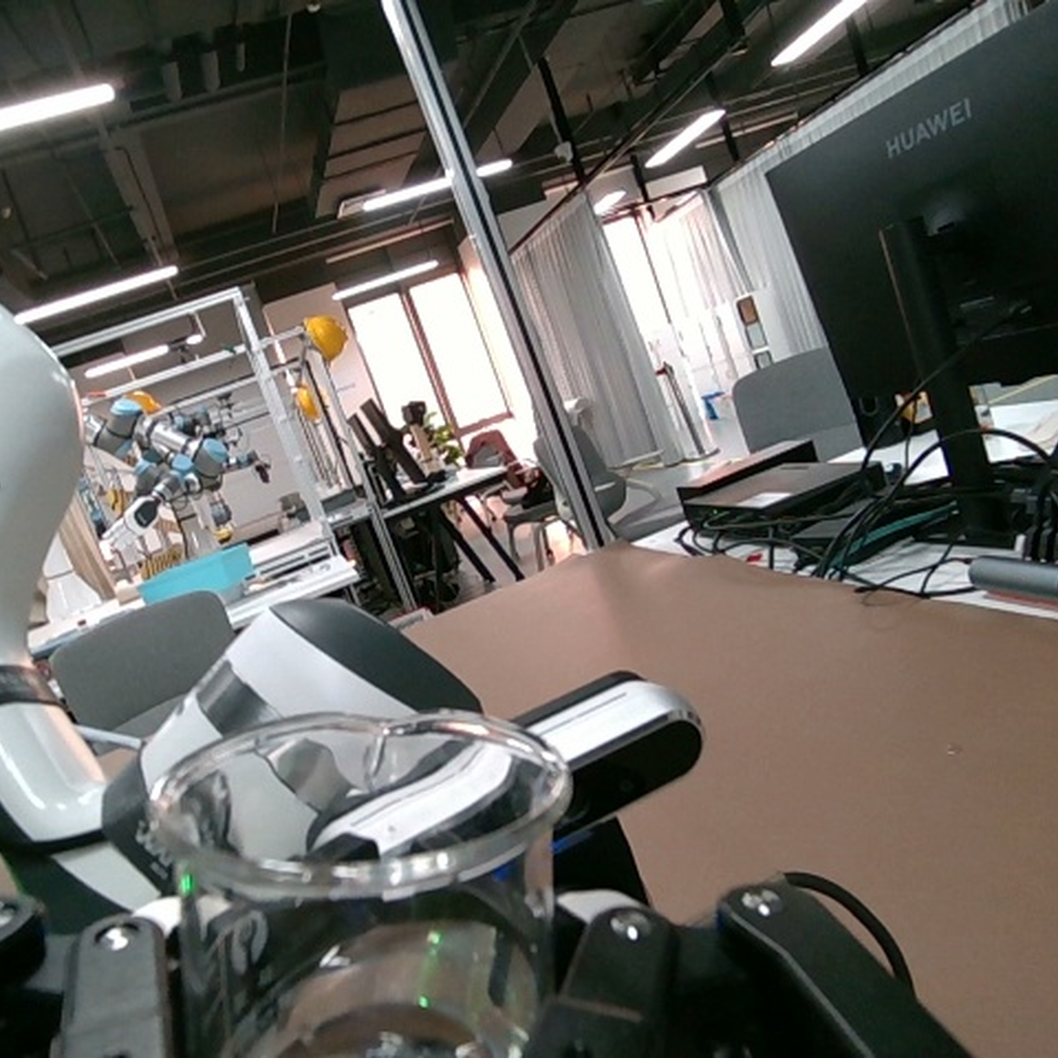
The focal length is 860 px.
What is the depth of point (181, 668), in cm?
217.2
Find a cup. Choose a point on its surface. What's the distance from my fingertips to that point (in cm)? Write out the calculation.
Where the fingertips would meet: pixel (402, 843), depth ≈ 16.4 cm
Cup: pixel (402, 953), depth ≈ 9.7 cm
Ahead = object depth - fingertip depth = 9.7 - 16.4 = -6.7 cm
Right of the fingertips ≈ 0.4 cm
Down from the fingertips ≈ -1.2 cm
Distance = sqrt(ahead^2 + right^2 + down^2) = sqrt((-6.7)^2 + 0.4^2 + (-1.2)^2) = 6.8 cm
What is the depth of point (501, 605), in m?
1.297
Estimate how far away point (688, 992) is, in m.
0.099
